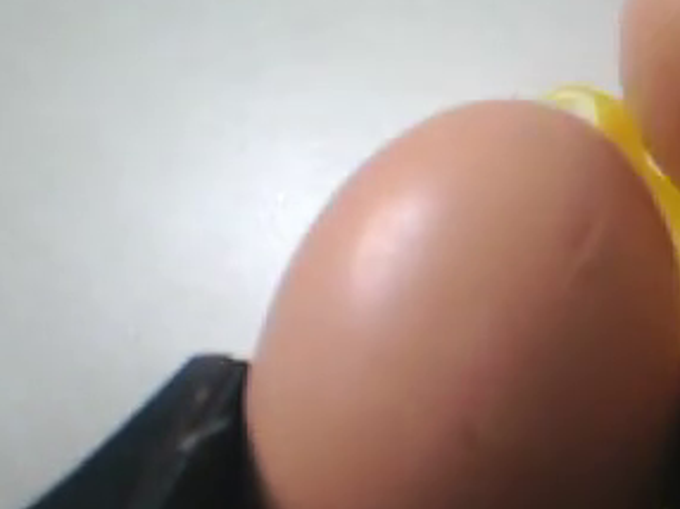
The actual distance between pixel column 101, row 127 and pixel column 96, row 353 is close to 2.5 inches.
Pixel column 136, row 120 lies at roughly 11.2 inches from the camera.
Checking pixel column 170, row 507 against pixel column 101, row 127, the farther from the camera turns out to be pixel column 101, row 127.
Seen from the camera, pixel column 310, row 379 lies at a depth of 4.1 inches.
